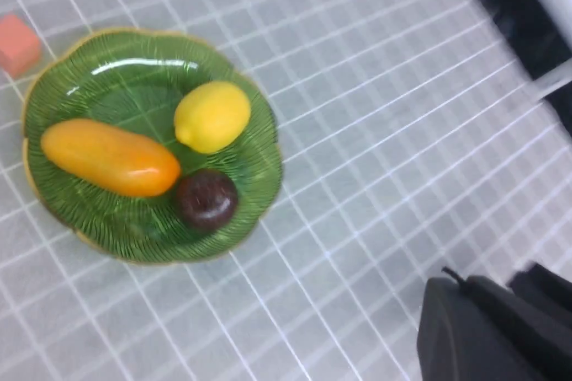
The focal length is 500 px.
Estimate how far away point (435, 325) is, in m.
0.105
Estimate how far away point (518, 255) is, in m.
0.693
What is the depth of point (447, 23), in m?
0.824
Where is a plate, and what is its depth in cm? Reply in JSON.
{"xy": [118, 82], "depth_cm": 52.7}
